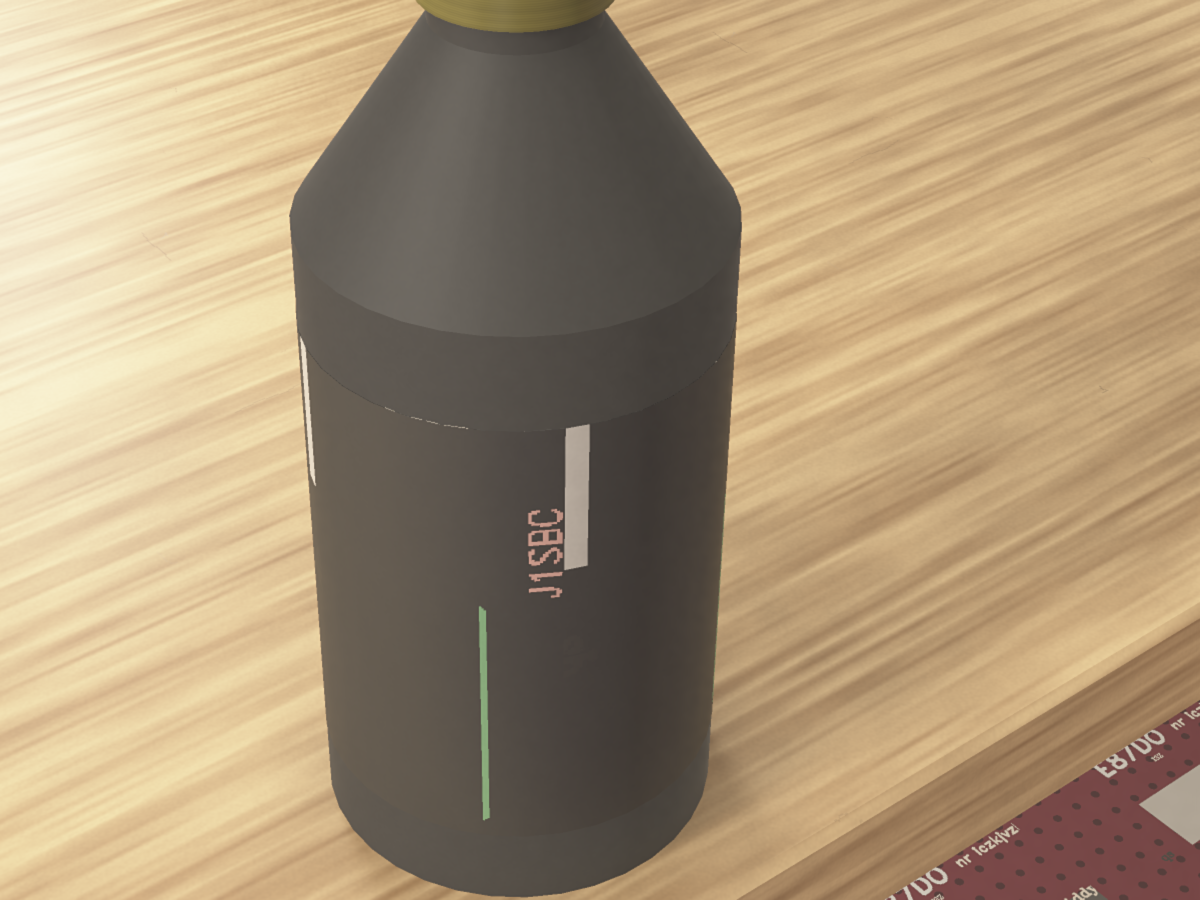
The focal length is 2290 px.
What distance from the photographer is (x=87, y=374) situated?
0.516 metres

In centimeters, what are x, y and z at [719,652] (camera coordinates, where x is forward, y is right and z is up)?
(44.4, 2.3, -3.9)

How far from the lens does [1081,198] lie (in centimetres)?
58.6

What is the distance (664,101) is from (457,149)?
0.036 m

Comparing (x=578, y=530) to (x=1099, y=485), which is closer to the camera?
(x=578, y=530)

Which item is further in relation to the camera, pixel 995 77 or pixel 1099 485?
pixel 995 77

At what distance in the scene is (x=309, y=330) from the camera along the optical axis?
346mm

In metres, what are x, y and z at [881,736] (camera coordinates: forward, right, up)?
(0.426, 0.052, -0.053)

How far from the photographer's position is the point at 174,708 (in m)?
0.429

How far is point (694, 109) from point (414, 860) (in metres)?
0.286

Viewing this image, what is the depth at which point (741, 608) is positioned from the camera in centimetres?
45.4

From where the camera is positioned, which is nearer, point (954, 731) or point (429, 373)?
point (429, 373)

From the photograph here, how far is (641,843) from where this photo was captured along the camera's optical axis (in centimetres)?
39.6

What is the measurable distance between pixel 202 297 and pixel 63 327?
0.033 metres

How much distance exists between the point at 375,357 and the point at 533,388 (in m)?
0.024

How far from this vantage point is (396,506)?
34.8 cm

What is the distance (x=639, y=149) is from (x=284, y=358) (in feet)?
0.685

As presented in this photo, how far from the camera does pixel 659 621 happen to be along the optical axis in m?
0.367

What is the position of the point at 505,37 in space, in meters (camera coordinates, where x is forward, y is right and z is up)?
(0.319, -0.013, 0.058)

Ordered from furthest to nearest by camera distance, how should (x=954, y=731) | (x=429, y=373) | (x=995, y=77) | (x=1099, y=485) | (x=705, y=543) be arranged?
(x=995, y=77), (x=1099, y=485), (x=954, y=731), (x=705, y=543), (x=429, y=373)

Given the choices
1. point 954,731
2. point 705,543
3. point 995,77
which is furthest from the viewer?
point 995,77

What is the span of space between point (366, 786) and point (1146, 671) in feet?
0.530

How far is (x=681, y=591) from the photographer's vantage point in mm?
368
